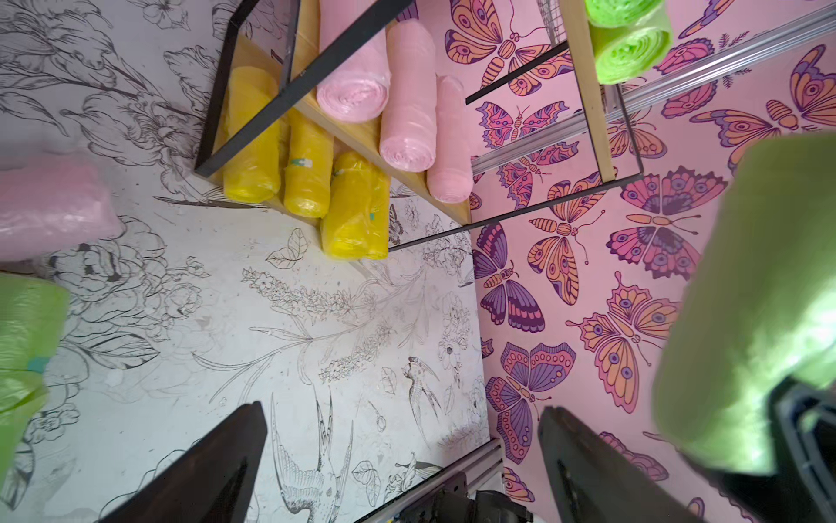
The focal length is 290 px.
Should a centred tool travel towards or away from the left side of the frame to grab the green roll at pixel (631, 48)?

Away from

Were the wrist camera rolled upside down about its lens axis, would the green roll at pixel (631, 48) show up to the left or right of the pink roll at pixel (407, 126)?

Left

